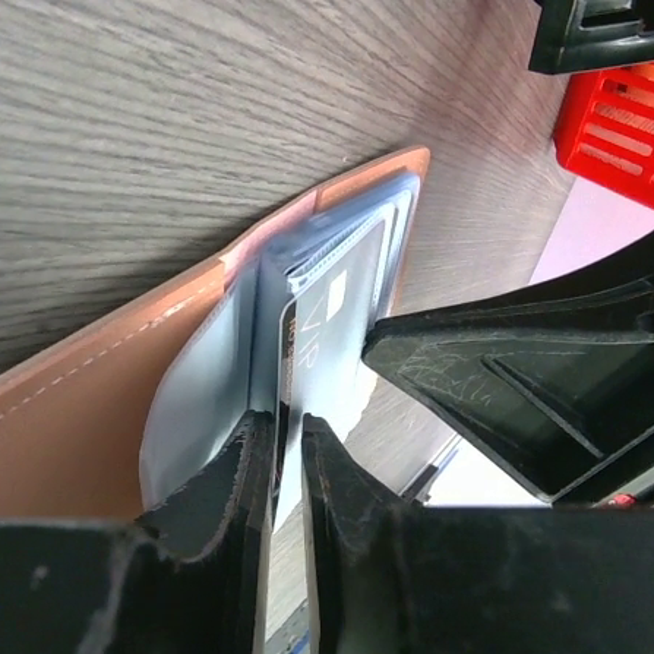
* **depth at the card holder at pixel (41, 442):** 3.7 in
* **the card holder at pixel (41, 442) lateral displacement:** left: 1.5 in
